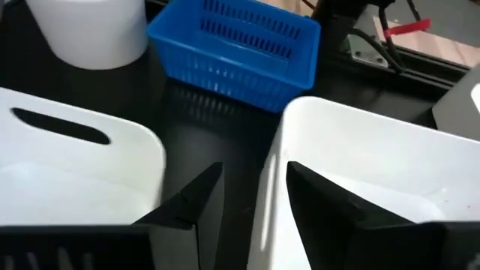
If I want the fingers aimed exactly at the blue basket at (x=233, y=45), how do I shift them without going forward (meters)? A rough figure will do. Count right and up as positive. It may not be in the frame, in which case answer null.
-0.02, 0.05
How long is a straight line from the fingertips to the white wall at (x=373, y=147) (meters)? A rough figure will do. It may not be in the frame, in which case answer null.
null
